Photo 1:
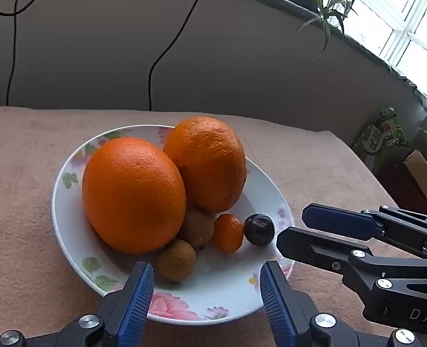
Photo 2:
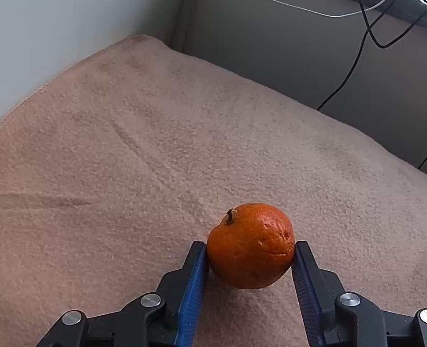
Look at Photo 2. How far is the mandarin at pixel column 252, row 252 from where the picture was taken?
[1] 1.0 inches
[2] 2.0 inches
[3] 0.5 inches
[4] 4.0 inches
[4]
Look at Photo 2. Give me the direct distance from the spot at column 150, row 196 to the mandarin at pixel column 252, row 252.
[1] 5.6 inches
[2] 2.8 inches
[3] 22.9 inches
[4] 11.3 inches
[2]
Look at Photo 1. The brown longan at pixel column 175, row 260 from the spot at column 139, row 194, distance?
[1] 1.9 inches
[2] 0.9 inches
[1]
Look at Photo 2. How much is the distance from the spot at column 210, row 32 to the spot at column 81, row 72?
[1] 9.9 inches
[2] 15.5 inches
[1]
